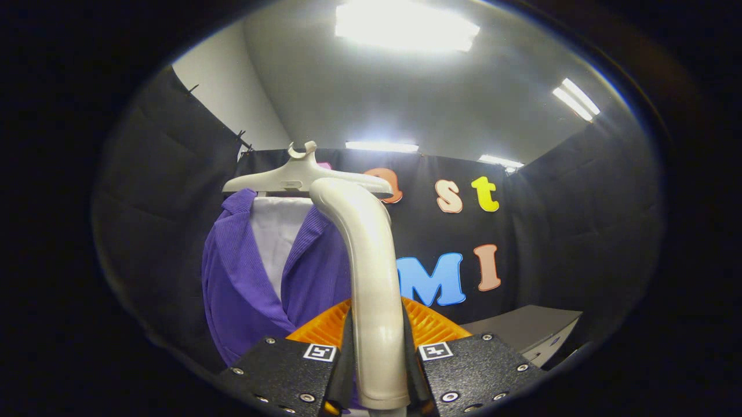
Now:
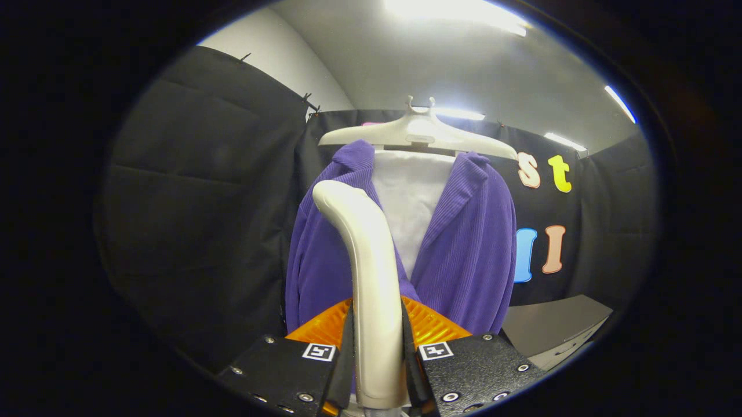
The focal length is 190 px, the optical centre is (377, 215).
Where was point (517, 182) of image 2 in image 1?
[437, 209]
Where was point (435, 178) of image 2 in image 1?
[297, 219]
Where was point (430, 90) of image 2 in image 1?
[364, 125]
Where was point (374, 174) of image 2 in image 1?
[253, 217]
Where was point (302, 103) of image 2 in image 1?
[236, 141]
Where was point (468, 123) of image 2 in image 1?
[385, 157]
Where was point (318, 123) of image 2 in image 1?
[248, 162]
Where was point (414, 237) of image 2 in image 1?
[281, 269]
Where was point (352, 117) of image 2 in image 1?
[278, 157]
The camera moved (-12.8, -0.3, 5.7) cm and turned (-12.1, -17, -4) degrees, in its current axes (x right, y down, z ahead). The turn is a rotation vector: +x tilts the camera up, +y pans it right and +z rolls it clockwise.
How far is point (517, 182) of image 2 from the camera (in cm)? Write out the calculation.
In image 1: (437, 209)
Lens distortion: too large to triangulate
Estimated depth ≈ 77.1 cm
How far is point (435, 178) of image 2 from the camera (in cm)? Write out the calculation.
In image 1: (297, 219)
Lens distortion: too large to triangulate
Estimated depth ≈ 27.2 cm
